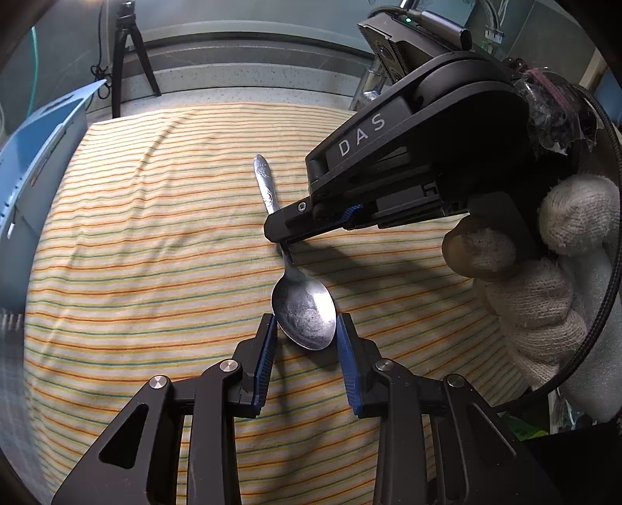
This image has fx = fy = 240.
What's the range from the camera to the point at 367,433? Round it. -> About 10 cm.
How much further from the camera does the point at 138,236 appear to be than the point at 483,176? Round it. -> About 7 cm.
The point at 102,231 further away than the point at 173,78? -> Nope.
